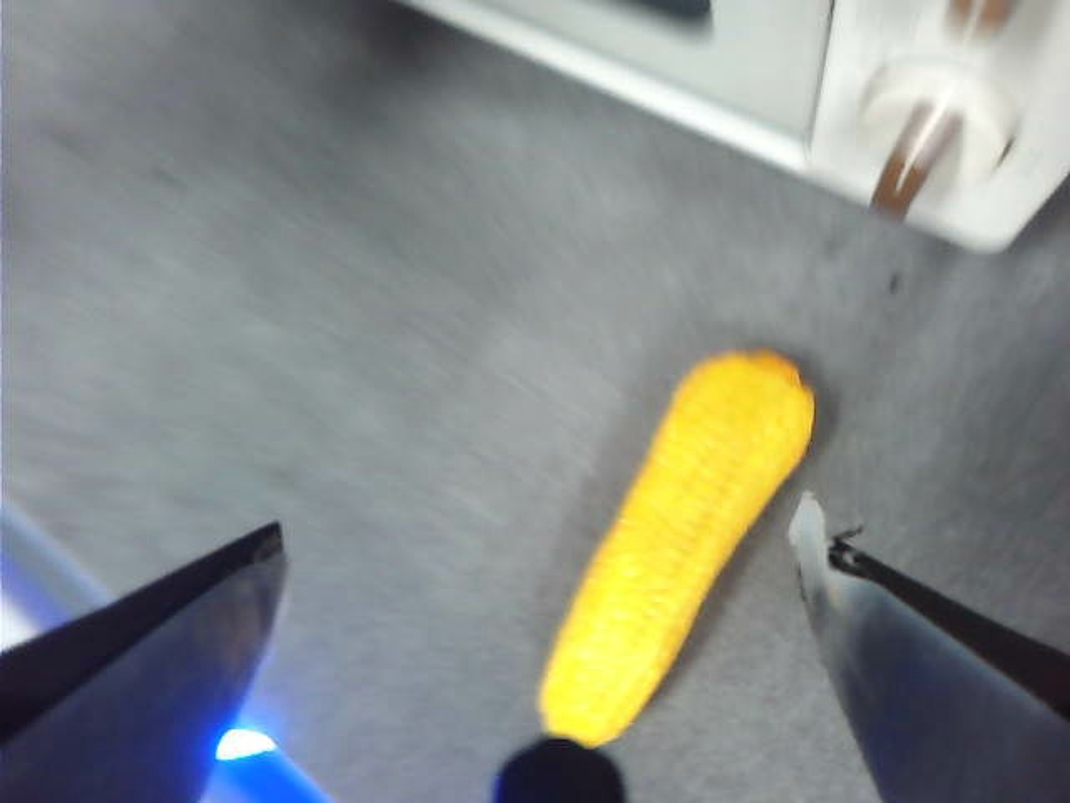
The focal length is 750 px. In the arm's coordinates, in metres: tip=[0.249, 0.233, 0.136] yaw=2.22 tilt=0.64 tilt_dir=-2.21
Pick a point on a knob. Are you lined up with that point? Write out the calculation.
Knob: pixel (928, 126)
Spot straight below the gripper: (613, 564)
Gap right in the image ≈ 0.082 m
Gap up in the image ≈ 0.096 m
Image right, in the arm's axes = (cos(yaw), sin(yaw)) = (cos(2.22), sin(2.22)) = (-0.605, 0.797)
Image up, in the arm's axes = (-sin(yaw), cos(yaw)) = (-0.797, -0.605)
Move = gap right · image right + gap up · image up = 0.082 · (-0.605, 0.797) + 0.096 · (-0.797, -0.605) = (-0.126, 0.007) m
Goal = tip + move = (0.249, 0.233) + (-0.126, 0.007) = (0.123, 0.240) m
Distance to move = √((-0.126)² + 0.007²) = 0.126 m
Lined up (within 0.02 m)? 0.126 ≥ 0.02, so no
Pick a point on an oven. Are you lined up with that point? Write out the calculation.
Oven: pixel (754, 66)
Spot straight below the gripper: (613, 564)
Gap right in the image ≈ 0.047 m
Gap up in the image ≈ 0.134 m
Image right, in the arm's axes = (cos(yaw), sin(yaw)) = (cos(2.22), sin(2.22)) = (-0.605, 0.797)
Image up, in the arm's axes = (-sin(yaw), cos(yaw)) = (-0.797, -0.605)
Move = gap right · image right + gap up · image up = 0.047 · (-0.605, 0.797) + 0.134 · (-0.797, -0.605) = (-0.135, -0.044) m
Goal = tip + move = (0.249, 0.233) + (-0.135, -0.044) = (0.114, 0.189) m
Distance to move = √((-0.135)² + (-0.044)²) = 0.142 m
Lined up (within 0.02 m)? 0.142 ≥ 0.02, so no
